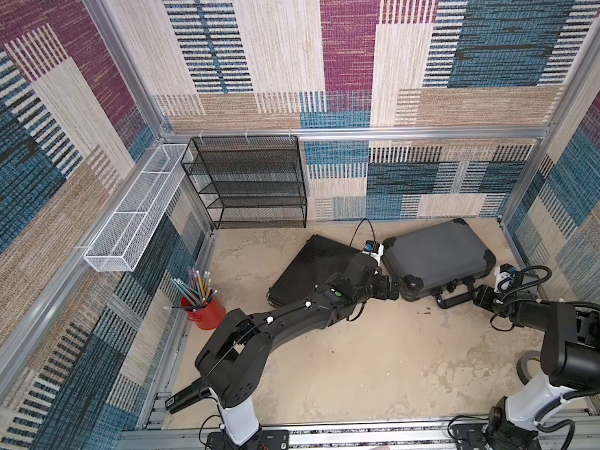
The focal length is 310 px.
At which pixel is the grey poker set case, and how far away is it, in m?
(441, 255), 0.992 m
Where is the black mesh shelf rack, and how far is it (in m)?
(240, 182), 1.113 m
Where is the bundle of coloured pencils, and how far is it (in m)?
(202, 293), 0.902 m
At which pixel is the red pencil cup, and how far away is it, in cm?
(212, 311), 99.1 cm
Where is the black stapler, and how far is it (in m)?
(192, 394), 0.797 m
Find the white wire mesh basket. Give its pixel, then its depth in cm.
(122, 241), 72.1 cm
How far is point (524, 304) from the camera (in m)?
0.706
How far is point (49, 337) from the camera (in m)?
0.593
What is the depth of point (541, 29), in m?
0.763
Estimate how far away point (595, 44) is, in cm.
77.1
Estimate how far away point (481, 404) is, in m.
0.809
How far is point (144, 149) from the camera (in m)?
0.887
